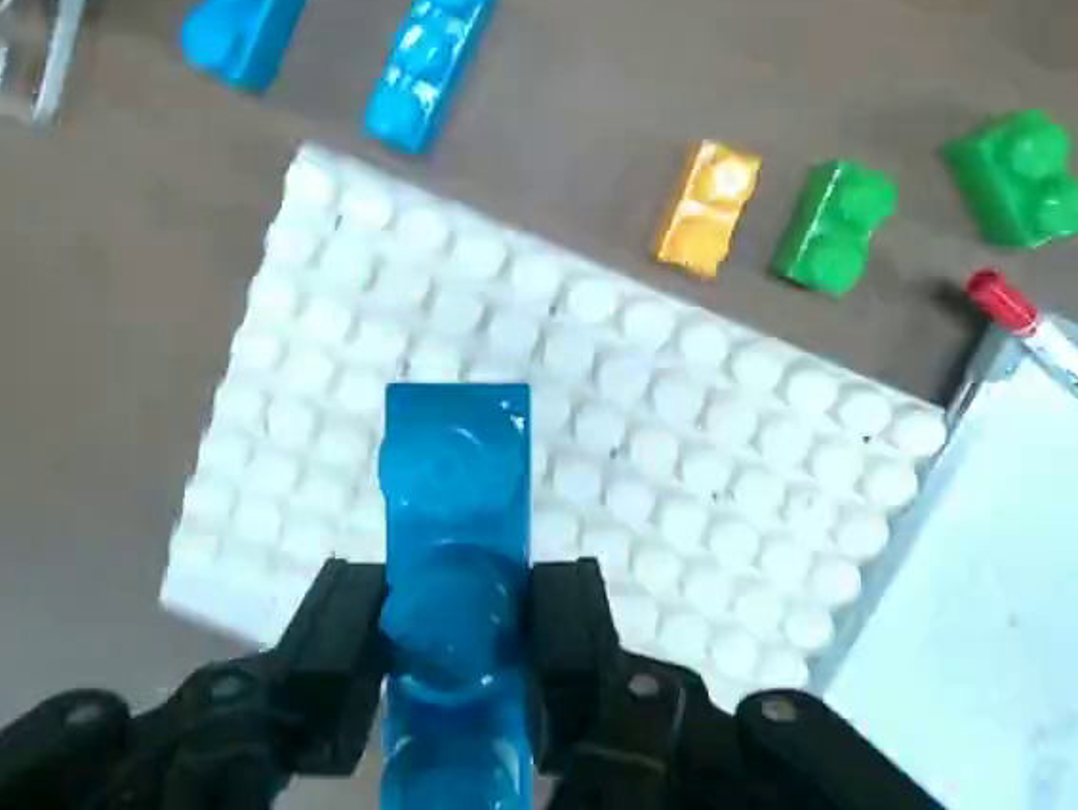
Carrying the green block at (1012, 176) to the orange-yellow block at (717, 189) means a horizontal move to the left in the frame.
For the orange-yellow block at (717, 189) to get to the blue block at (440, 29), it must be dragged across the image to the left.
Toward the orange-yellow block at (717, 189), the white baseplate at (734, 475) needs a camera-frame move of 22 millimeters left, 147 millimeters up and 44 millimeters back.
